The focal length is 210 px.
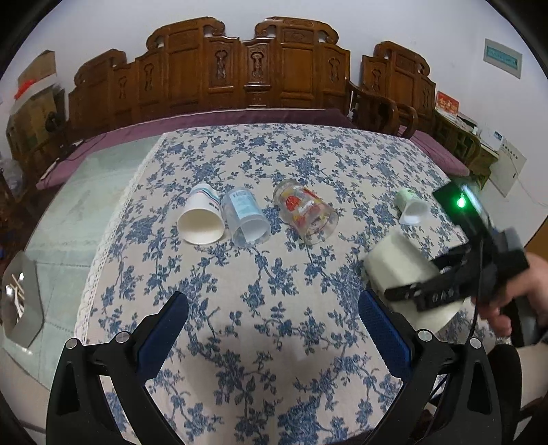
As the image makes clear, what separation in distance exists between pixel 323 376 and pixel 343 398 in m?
0.040

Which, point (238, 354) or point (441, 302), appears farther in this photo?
point (238, 354)

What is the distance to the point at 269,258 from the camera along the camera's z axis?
30.6cm

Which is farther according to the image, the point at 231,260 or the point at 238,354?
the point at 231,260

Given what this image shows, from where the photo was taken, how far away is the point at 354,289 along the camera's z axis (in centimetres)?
27.7

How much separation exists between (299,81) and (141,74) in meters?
1.058

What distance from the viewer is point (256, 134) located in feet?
1.929

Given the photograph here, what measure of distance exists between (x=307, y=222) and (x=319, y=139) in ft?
1.364

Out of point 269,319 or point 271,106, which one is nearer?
point 269,319

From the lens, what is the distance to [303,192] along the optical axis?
31.8 centimetres

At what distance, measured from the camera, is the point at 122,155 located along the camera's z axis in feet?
1.737

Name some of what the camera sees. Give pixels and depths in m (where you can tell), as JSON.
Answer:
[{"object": "white paper cup", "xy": [200, 218], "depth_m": 0.289}, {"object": "metal tray", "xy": [21, 301]}, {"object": "printed glass", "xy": [304, 212]}, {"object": "blue floral cloth", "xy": [267, 280], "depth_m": 0.283}, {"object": "clear plastic cup", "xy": [245, 222]}]

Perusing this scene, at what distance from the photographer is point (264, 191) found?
40.5 cm

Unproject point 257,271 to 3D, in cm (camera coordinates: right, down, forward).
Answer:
(-2.3, 5.4, 29.2)

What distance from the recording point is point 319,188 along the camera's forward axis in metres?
0.423

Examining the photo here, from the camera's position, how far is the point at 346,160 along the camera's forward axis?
51.5 cm

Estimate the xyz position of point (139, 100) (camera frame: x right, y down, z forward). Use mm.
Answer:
(-902, -891, 990)

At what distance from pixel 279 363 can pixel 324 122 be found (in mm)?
1119
